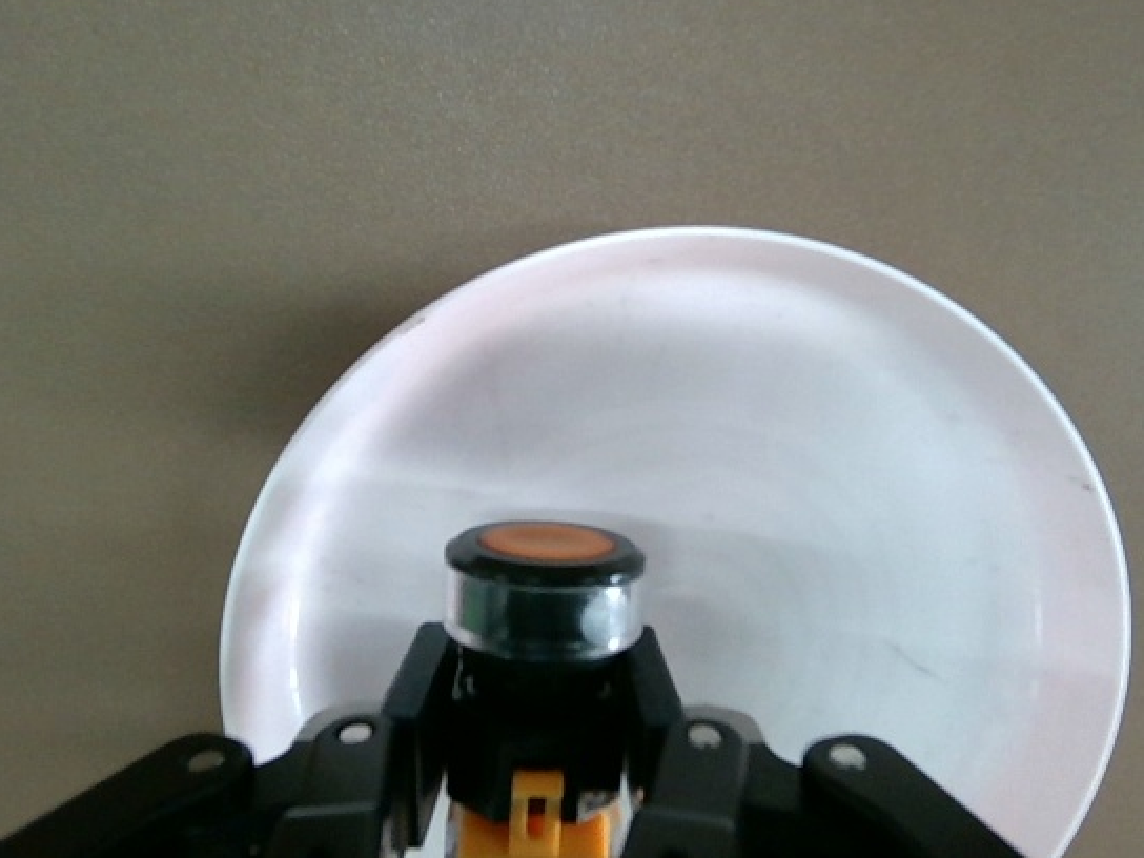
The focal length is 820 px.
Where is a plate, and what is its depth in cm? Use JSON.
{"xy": [867, 507], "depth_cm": 17.5}
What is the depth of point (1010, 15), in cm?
16.7
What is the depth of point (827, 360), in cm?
16.7
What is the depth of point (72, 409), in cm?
16.9
